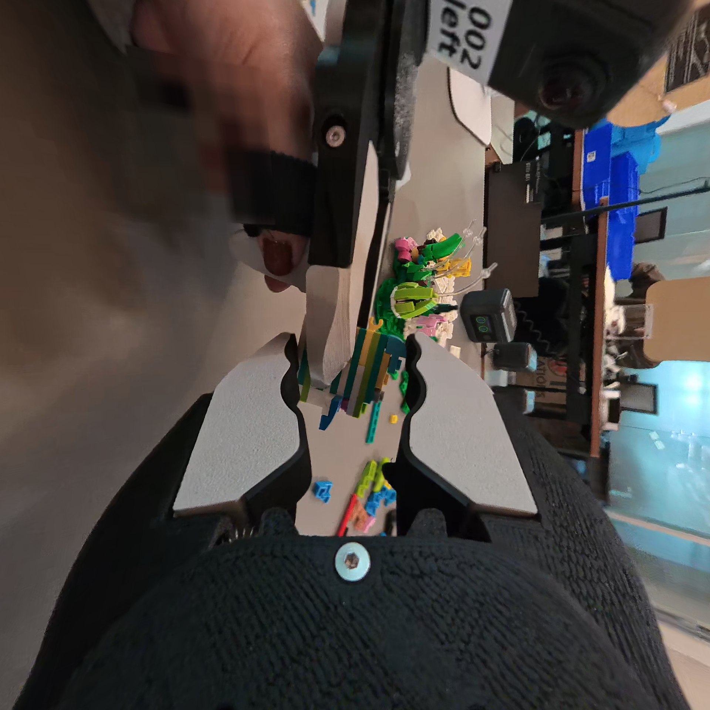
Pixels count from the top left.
I'm checking: pixel [693, 629] further than 100 centimetres from the camera? Yes or no?
Answer: Yes
I'm checking: pixel [634, 493] further than 500 centimetres from the camera? Yes or no?
Answer: No
I'm checking: pixel [574, 499] further than 11 centimetres from the camera? Yes or no?
Answer: No
I'm checking: pixel [138, 285] further than 30 centimetres from the camera? Yes or no?
Answer: No
